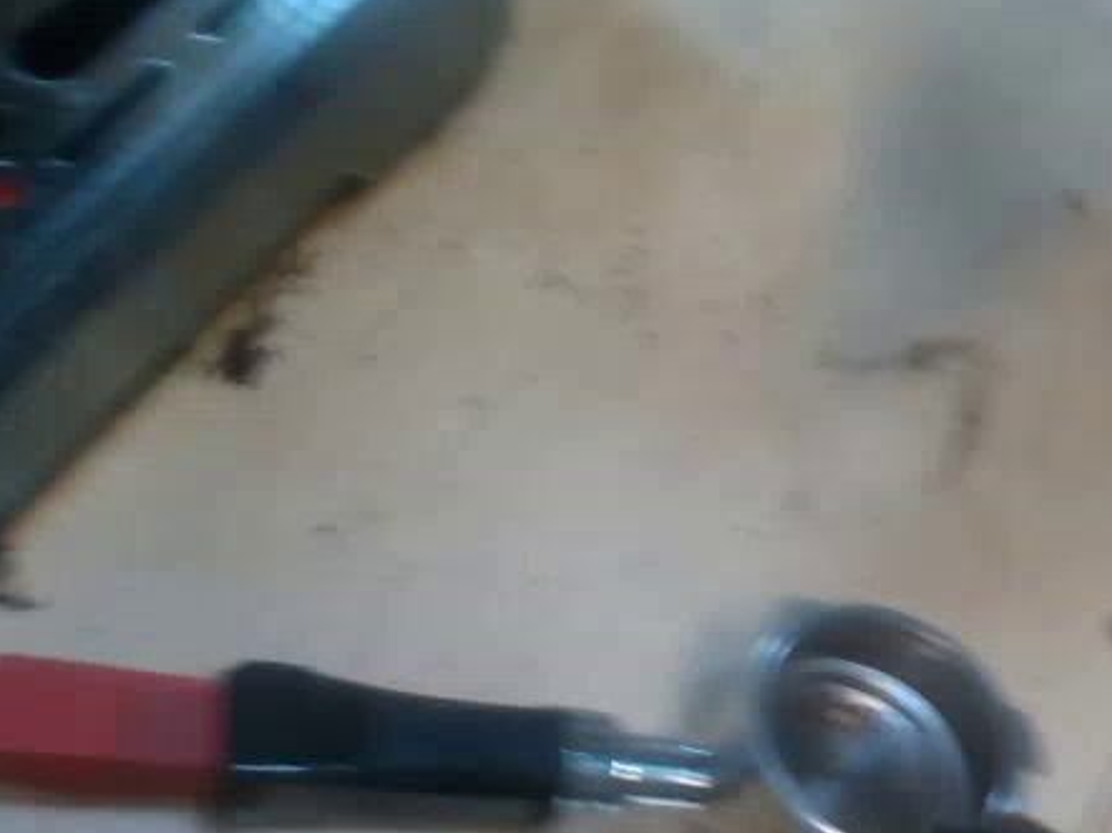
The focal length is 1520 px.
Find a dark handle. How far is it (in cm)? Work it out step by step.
Pixel: (310, 728)
Edges: (229, 722), (558, 744)
Apparent size = sqrt((558 - 229)^2 + (744 - 722)^2) = 330 px
True size: about 6.7 cm
Depth = focal length * true size / apparent size = 1520 * 6.7 / 330 = 30.9 cm
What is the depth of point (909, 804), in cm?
31.5
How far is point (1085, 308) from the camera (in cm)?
41.8
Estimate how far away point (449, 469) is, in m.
0.364
